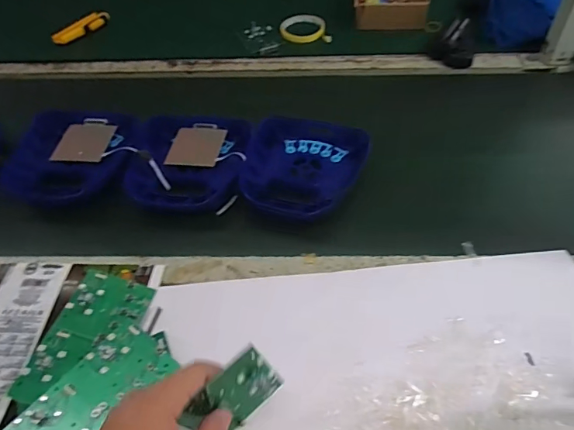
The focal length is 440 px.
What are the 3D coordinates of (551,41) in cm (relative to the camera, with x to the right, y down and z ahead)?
(45.0, -29.5, 73.1)

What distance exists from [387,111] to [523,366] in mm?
518

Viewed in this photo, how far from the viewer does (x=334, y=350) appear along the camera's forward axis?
0.464m

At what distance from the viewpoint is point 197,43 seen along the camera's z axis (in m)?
1.384

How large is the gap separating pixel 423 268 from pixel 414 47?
1.738ft

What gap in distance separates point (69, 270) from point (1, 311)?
80 mm

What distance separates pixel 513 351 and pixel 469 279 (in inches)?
3.44

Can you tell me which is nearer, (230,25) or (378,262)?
(378,262)

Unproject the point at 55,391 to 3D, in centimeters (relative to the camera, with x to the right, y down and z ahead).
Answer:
(-21.6, 16.6, 42.4)

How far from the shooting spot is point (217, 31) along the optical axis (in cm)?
139.1

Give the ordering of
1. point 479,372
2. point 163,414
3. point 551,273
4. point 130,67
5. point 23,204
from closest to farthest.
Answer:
1. point 163,414
2. point 479,372
3. point 551,273
4. point 23,204
5. point 130,67

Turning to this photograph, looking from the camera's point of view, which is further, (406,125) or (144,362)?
(406,125)

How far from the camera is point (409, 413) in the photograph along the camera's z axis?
0.410m

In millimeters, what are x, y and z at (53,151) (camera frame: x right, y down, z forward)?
(-345, -95, 675)

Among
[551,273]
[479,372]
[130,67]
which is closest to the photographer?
[479,372]

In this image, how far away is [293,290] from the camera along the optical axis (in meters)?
0.517

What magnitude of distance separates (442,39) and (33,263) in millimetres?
718

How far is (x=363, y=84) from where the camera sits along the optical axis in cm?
79.3

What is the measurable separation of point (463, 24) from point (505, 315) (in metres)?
0.558

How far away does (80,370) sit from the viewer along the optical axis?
435 mm

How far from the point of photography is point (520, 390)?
413 mm

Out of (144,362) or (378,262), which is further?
(378,262)

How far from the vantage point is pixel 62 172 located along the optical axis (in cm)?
67.0
